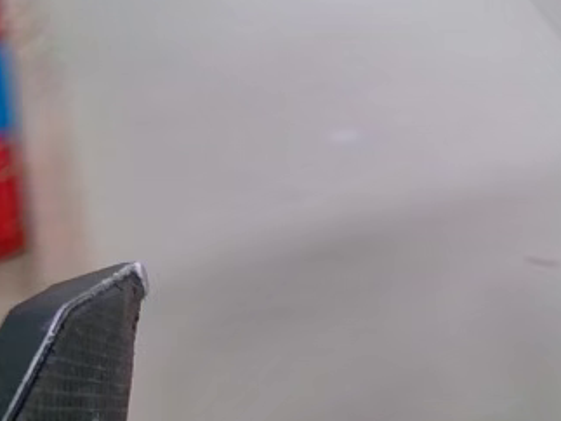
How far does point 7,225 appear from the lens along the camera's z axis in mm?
155

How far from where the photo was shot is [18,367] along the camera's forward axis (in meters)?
0.07

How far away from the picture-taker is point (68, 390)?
0.07 meters

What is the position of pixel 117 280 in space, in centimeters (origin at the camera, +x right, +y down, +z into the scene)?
(-2.2, 0.9, 9.1)

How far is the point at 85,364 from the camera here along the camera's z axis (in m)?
0.08

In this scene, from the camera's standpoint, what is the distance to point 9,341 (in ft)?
0.23

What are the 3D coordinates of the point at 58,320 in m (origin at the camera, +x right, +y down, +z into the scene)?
(-0.024, 0.012, 0.074)

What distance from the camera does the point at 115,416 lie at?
87 millimetres

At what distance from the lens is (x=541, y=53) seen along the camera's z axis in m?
0.23

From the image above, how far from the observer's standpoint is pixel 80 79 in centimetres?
19.1

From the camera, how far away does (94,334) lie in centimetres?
8.2
